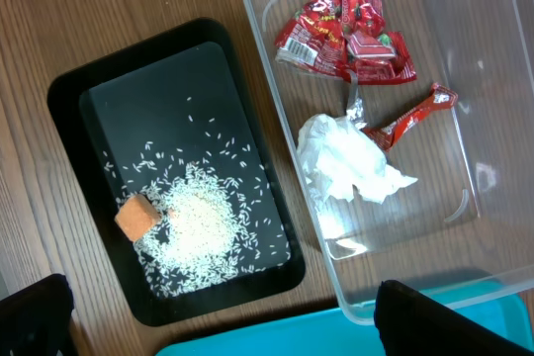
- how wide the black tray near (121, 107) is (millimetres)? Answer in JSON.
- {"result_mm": 189}
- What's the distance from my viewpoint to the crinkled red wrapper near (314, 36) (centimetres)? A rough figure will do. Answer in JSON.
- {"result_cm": 30}
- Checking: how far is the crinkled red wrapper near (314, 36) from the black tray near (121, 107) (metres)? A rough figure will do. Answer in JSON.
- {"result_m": 0.21}
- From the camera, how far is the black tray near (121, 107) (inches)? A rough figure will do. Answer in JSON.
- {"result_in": 13}
